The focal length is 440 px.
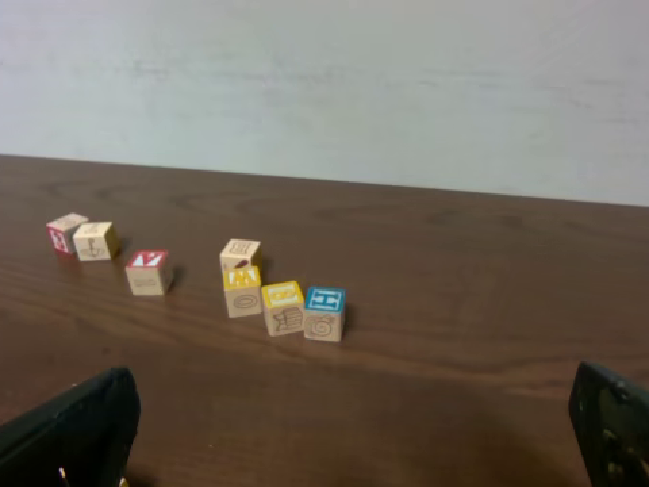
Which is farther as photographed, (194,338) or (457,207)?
(457,207)

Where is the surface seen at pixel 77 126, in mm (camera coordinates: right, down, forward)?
(-367, -175, 668)

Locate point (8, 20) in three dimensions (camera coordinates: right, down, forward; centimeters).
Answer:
(-42.6, -30.1, 60.8)

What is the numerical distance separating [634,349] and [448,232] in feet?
0.704

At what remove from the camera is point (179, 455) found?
0.267m

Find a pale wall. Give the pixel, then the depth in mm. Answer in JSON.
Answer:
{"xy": [349, 81], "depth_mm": 545}

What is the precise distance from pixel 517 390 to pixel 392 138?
36.2cm

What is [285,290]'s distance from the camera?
1.152 ft

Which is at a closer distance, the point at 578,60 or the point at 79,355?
the point at 79,355

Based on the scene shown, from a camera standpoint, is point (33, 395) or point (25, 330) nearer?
point (33, 395)

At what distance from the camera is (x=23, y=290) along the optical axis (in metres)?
0.411

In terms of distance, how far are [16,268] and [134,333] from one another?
177 millimetres

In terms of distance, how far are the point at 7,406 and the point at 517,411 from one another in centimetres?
33.9

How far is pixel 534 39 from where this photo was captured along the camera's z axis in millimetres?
478

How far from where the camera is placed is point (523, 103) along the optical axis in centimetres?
51.2

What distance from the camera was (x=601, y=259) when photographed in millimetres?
437

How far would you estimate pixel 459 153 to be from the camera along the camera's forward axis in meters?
0.558

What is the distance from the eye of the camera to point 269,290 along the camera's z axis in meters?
0.353
